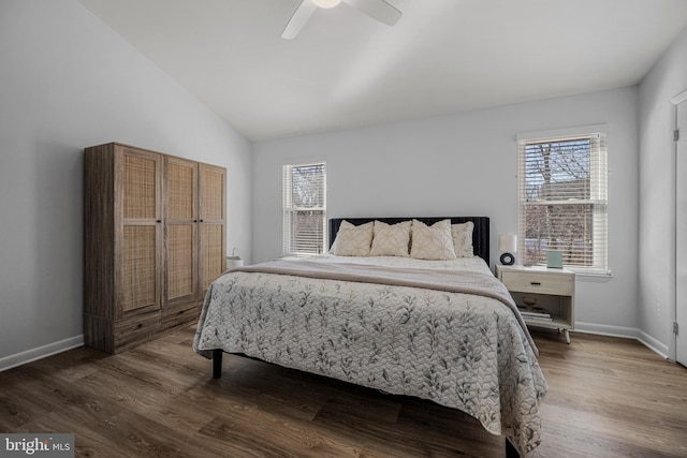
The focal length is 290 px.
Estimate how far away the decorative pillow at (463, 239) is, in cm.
308.0
